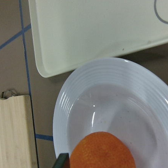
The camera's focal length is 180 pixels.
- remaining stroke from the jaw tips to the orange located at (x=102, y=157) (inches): 0.9
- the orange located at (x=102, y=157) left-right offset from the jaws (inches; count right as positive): -0.7
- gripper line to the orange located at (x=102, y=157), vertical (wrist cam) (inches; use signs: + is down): 0.5
